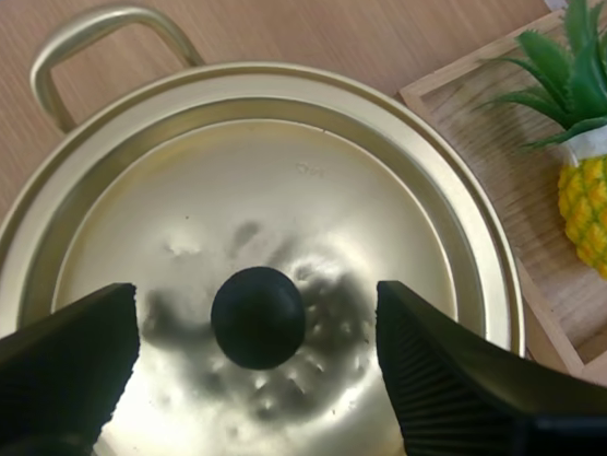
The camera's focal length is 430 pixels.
> Teleop here, how wide is the black knob so I can set the jaws? In centimetres, please. Leave out the unit.
2.8
> How much distance separates the camera from the black knob? In centimetres, please. Leave out the unit.
12.4
